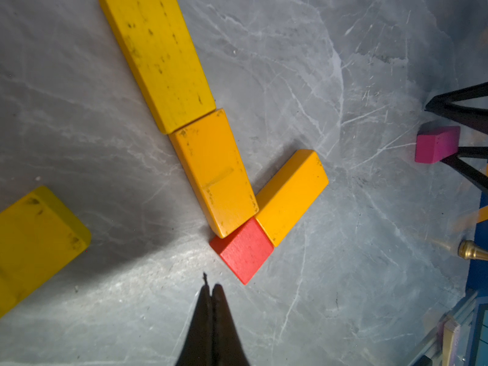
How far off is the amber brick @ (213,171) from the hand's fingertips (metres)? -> 0.056 metres
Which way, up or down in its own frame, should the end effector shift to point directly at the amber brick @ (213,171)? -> up
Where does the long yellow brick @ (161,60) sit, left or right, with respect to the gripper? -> left
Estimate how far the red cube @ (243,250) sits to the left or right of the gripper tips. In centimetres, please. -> right 1.8 centimetres
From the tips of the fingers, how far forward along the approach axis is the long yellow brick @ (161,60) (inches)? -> 1.6 inches
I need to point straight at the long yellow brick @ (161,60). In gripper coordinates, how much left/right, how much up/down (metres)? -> left 0.023 metres, up 0.091 metres
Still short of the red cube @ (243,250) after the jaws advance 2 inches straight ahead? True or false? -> false
